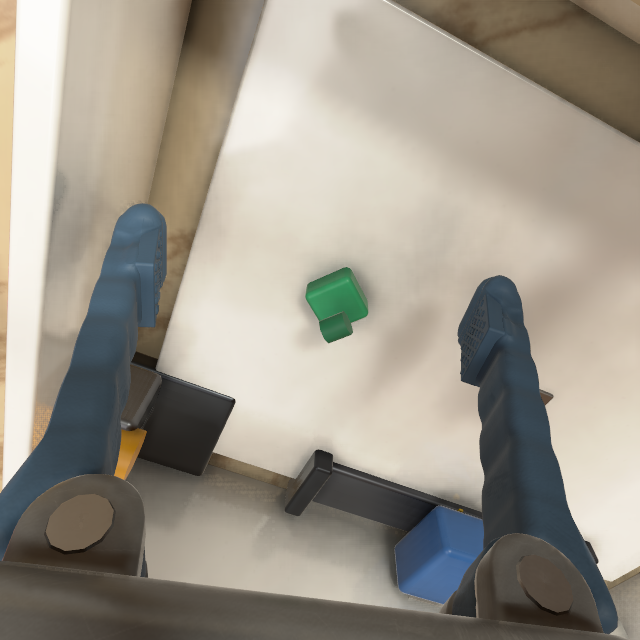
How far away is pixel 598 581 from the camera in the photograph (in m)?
0.077

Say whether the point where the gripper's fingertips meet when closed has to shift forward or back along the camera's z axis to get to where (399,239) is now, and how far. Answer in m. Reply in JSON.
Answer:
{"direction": "forward", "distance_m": 0.031}

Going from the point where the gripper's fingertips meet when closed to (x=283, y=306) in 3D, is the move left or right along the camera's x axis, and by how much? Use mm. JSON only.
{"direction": "left", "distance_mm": 21}

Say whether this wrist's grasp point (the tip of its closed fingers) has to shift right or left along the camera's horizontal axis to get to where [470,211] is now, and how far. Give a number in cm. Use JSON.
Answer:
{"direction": "right", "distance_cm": 6.9}

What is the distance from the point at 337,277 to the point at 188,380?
0.401 feet

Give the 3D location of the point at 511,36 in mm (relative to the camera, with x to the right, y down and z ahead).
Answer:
(77, -114, 170)

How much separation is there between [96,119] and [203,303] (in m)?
0.115

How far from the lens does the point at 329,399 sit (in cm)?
26.8

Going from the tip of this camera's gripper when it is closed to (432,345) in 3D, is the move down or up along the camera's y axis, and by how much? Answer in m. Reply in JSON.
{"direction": "down", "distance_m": 0.033}

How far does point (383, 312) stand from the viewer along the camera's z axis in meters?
0.231

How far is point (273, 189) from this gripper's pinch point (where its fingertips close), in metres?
0.052

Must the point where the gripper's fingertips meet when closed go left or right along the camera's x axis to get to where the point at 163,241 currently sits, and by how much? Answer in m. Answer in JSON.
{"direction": "left", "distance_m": 0.060}

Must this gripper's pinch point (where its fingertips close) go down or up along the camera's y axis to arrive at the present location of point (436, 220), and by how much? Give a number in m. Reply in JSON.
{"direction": "up", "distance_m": 0.028}

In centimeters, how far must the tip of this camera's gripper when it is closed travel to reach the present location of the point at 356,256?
4.3

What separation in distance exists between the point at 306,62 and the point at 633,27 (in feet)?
0.396

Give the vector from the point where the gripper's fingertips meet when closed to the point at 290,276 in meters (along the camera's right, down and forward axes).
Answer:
(-0.016, -0.004, 0.046)

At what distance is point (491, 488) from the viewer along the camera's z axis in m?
0.106

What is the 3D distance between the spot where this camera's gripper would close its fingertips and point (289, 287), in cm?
5.2

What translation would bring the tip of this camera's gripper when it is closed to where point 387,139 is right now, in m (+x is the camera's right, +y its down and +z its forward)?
(0.028, -0.059, 0.007)

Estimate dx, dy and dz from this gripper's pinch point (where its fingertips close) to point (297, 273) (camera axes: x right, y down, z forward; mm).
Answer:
(-13, -5, 45)
